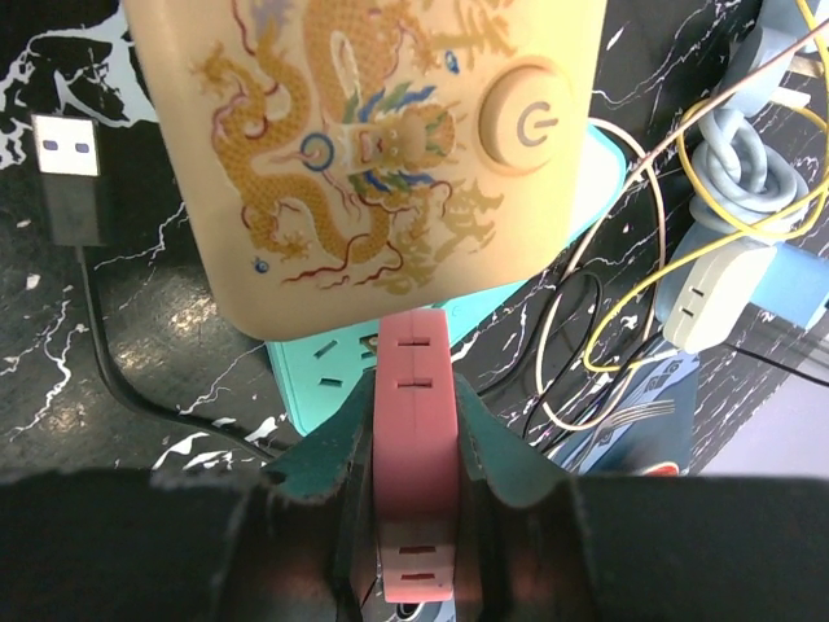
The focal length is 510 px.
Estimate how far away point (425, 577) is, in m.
0.106
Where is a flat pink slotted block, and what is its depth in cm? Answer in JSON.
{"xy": [415, 375], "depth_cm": 11.4}
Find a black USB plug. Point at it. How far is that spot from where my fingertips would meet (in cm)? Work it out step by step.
Where the fingertips would meet: pixel (413, 382), depth ≈ 14.9 cm
Black USB plug: pixel (65, 158), depth ≈ 11.4 cm
Forward = object depth − fingertip depth = 11.4 − 14.9 = -3.5 cm
Right of the fingertips ≈ -7.9 cm
Down from the fingertips ≈ -5.5 cm
Distance = √(forward² + right² + down²) = √((-3.5)² + (-7.9)² + (-5.5)²) = 10.2 cm
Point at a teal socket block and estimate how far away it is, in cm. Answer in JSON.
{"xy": [317, 369], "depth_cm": 16.7}
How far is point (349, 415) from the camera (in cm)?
10.7
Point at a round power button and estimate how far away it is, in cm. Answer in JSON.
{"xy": [520, 117], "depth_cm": 6.9}
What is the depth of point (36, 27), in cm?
10.4
